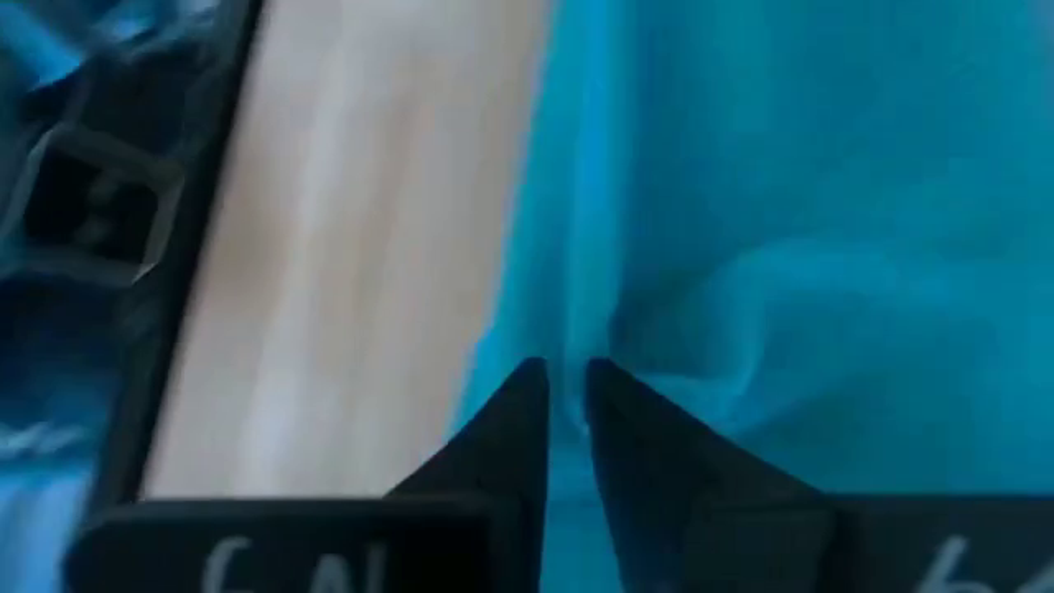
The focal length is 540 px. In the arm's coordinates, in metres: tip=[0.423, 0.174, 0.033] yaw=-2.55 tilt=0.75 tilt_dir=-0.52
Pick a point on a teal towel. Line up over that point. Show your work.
Teal towel: pixel (580, 330)
Where the gripper would land: (615, 405)
Error right in the image ≈ -0.006 m
Error up in the image ≈ 0.018 m
Image right, in the arm's axes = (cos(yaw), sin(yaw)) = (cos(-2.55), sin(-2.55)) = (-0.830, -0.558)
Image up, in the arm's axes = (-sin(yaw), cos(yaw)) = (0.558, -0.830)
Move = error right · image right + error up · image up = -0.006 · (-0.830, -0.558) + 0.018 · (0.558, -0.830) = (0.015, -0.012) m
New position = tip + move = (0.423, 0.174) + (0.015, -0.012) = (0.438, 0.162) m
Distance to move = √(0.015² + (-0.012)²) = 0.019 m
Lined up before moving (within 0.02 m)? 0.019 < 0.02, so yes
